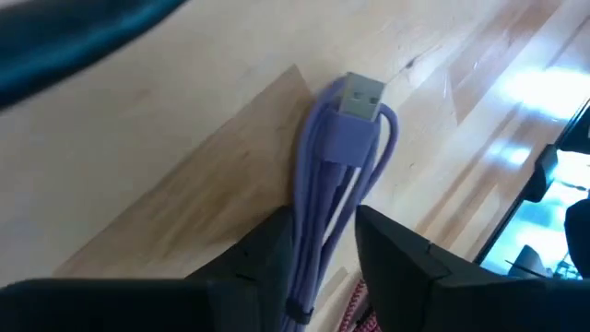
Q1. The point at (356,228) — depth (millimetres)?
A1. The camera is 104mm from the point at (356,228).

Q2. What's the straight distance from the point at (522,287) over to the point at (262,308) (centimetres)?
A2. The distance is about 4.6cm.

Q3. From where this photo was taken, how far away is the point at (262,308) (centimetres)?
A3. The point at (262,308) sits about 6.2cm away.

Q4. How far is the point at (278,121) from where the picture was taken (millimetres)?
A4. Looks like 74mm.

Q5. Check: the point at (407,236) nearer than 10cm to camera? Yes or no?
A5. Yes

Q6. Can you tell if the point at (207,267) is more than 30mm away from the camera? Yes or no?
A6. Yes

